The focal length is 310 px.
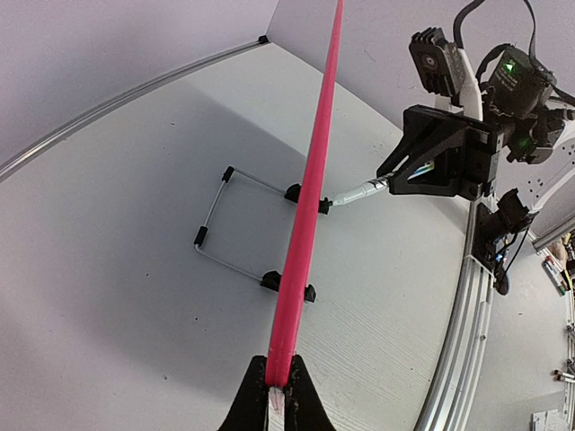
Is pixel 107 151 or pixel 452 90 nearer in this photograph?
pixel 452 90

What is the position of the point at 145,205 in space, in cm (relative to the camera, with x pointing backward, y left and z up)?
(-40.5, 18.9, 0.7)

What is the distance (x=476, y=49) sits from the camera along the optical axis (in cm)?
55.2

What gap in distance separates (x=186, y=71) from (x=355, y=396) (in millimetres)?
686

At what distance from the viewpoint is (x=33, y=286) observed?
287mm

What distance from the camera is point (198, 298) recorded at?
14.22 inches

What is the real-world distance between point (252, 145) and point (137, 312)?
342 mm

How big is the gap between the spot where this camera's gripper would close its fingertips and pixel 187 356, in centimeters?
27.6

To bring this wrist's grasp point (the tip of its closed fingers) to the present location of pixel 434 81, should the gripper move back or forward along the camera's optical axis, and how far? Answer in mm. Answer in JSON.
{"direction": "forward", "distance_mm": 122}

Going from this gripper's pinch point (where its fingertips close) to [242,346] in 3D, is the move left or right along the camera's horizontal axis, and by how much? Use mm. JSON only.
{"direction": "left", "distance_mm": 46}

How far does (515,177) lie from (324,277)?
0.668 meters

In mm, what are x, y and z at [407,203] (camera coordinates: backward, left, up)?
(-598, -265, 14)

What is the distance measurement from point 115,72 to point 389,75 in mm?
649

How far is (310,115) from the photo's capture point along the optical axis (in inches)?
25.57

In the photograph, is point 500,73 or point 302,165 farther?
point 302,165

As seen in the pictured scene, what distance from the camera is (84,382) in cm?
25.7

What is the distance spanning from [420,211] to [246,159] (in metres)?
0.375

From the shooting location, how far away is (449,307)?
486 mm

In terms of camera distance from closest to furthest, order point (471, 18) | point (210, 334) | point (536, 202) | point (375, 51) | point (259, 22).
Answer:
1. point (210, 334)
2. point (536, 202)
3. point (471, 18)
4. point (375, 51)
5. point (259, 22)

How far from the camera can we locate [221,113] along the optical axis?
560 mm

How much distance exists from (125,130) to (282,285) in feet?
1.621

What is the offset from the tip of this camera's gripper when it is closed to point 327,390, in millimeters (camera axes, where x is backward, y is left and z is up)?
(-251, -61, -180)

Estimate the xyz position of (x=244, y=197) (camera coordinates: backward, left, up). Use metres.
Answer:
(-0.470, 0.054, 0.018)

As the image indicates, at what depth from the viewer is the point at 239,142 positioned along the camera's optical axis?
0.532 m

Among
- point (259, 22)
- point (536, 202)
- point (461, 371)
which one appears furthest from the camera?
point (259, 22)

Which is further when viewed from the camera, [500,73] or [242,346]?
[242,346]

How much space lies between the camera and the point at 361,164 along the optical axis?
0.610 metres
